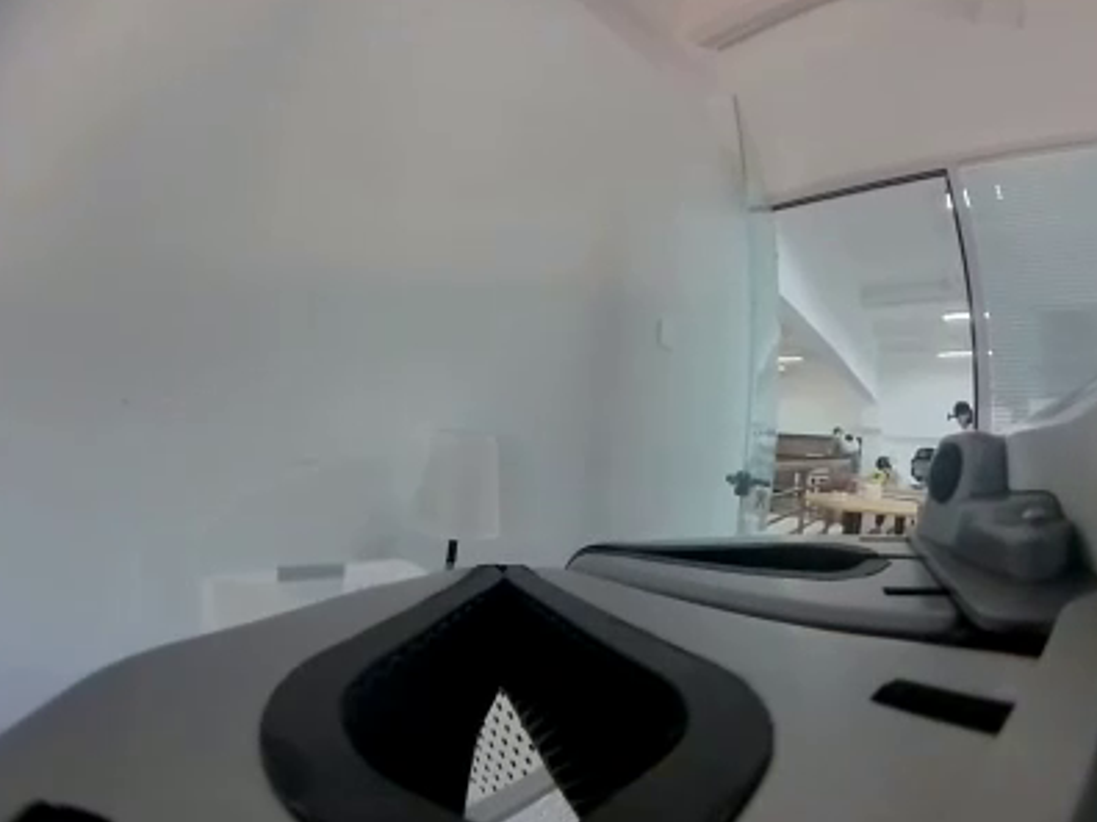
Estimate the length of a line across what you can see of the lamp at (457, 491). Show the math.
True size ≈ 17.8 cm
Edge pixels: (457, 433), (457, 541)
Apparent size = 541 − 433 = 108 px
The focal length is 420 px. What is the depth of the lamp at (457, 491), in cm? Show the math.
Depth = focal length × true size ÷ apparent size = 420 × 17.8 ÷ 108 = 69.2 cm
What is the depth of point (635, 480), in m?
1.17
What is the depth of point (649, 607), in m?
0.08
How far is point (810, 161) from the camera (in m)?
1.75
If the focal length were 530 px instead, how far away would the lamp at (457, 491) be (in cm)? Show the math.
Depth = focal length × true size ÷ apparent size = 530 × 17.8 ÷ 108 = 87.4 cm
